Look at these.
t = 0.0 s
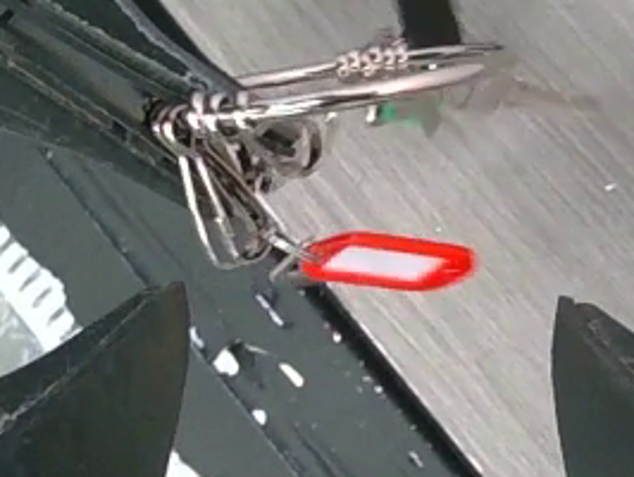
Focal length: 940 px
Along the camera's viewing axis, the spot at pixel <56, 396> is 0.101 m out.
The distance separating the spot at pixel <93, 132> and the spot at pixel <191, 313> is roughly 0.280 m.
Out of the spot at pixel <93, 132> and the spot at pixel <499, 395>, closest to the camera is the spot at pixel <93, 132>.
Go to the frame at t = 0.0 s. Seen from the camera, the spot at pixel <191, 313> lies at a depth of 0.462 m.
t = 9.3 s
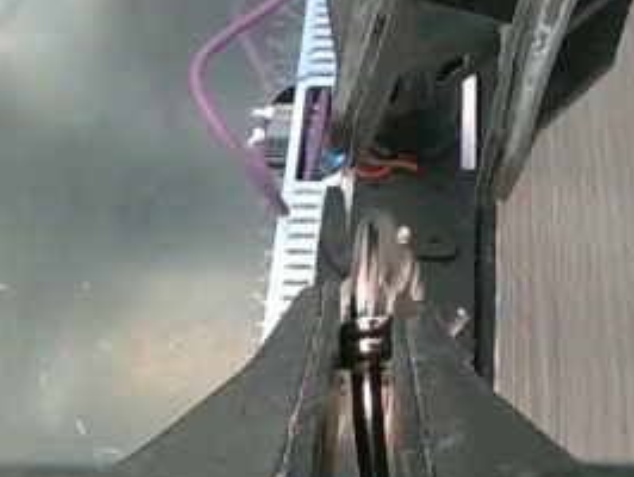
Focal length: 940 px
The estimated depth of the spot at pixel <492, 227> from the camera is 0.592 m.
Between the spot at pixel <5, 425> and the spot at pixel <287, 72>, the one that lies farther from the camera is the spot at pixel <287, 72>.
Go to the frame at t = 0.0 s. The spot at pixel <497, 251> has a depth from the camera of 0.412 m.
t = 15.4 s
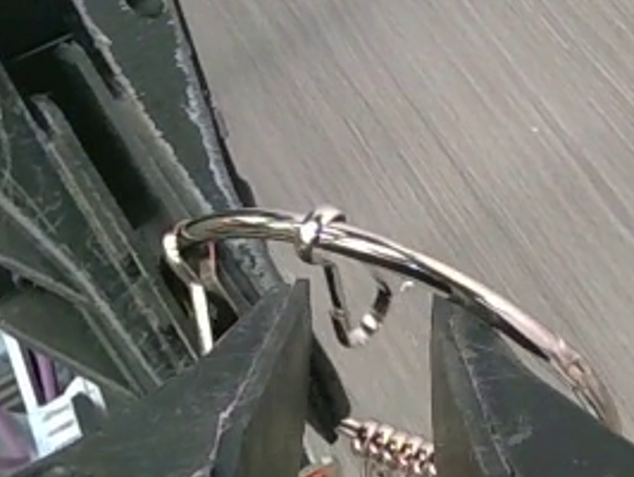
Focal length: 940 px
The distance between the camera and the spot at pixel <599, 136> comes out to 0.571 m.
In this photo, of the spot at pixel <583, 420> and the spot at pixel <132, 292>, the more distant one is the spot at pixel <132, 292>.
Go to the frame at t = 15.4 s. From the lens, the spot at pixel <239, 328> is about 0.127 m away.
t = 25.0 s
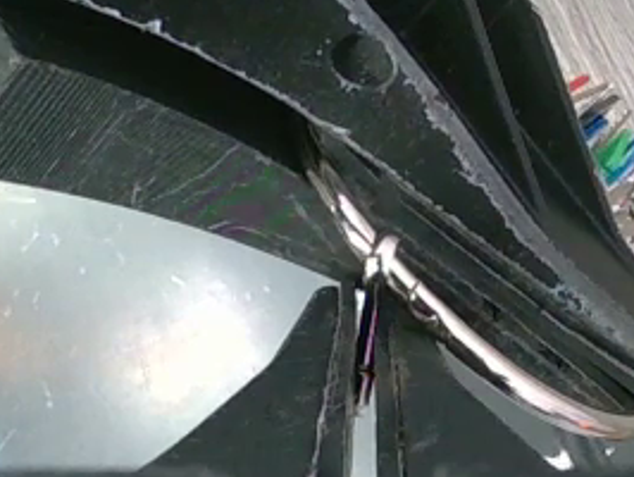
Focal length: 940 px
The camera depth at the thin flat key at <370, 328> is 0.133 m.
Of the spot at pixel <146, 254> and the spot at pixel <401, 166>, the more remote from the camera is the spot at pixel <146, 254>.
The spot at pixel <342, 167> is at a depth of 0.140 m.
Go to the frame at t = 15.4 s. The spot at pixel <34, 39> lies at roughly 0.172 m from the camera.
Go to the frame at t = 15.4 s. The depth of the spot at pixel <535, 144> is 0.579 m.
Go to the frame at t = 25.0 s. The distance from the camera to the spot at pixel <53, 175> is 0.130 m.
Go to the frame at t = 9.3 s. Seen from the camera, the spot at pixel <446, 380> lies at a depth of 0.105 m.
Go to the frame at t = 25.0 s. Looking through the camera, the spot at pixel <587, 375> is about 0.153 m away.
